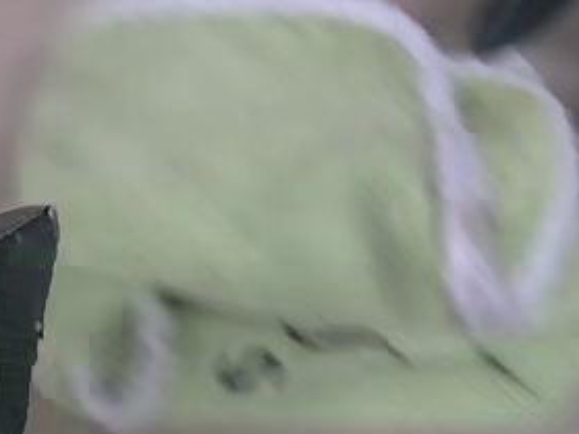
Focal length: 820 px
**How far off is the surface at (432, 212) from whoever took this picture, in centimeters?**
23.2 cm

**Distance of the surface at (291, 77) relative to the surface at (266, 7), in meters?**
0.032 m

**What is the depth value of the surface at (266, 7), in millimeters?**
271 mm

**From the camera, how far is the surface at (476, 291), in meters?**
0.227 m

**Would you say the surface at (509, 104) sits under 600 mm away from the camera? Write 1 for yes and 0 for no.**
1

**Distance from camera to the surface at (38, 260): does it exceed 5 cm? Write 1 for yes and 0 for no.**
1

